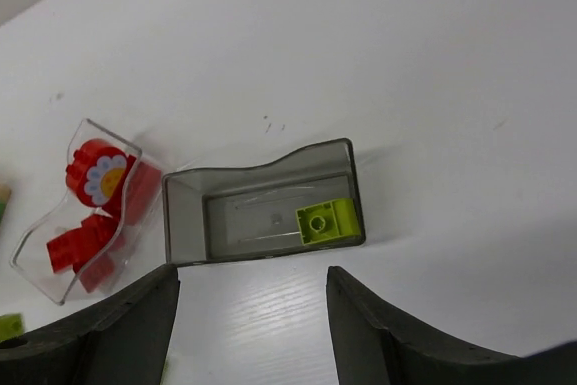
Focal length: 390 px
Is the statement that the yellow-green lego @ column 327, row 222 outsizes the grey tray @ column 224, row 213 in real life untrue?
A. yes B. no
A. yes
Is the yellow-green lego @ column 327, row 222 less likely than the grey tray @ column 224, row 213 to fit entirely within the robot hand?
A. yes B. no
B. no
